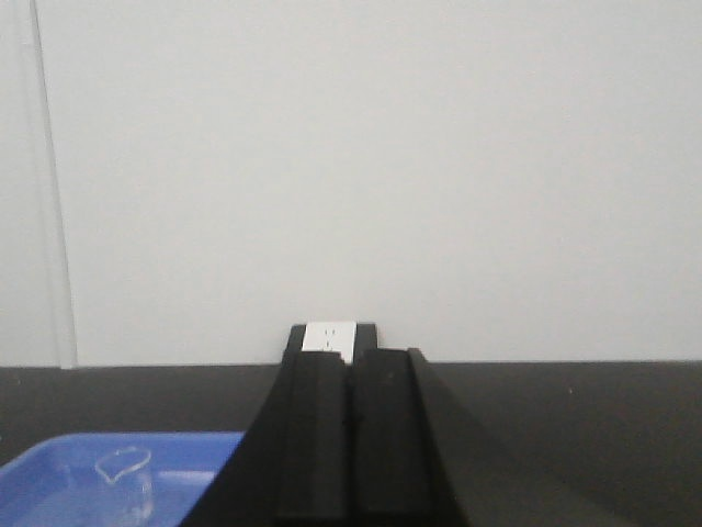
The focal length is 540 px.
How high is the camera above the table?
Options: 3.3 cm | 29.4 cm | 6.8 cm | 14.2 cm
29.4 cm
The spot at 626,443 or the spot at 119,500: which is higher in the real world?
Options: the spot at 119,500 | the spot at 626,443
the spot at 119,500
